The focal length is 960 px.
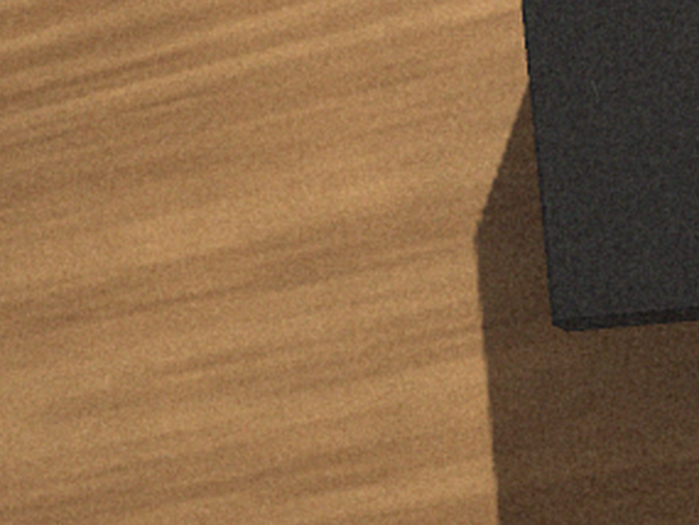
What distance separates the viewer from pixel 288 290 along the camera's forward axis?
20.1cm

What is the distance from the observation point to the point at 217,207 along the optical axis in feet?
0.682

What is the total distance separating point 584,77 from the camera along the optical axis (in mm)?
152

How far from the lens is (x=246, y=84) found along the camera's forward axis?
20.9 cm

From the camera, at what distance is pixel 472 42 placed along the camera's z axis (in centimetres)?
19.5
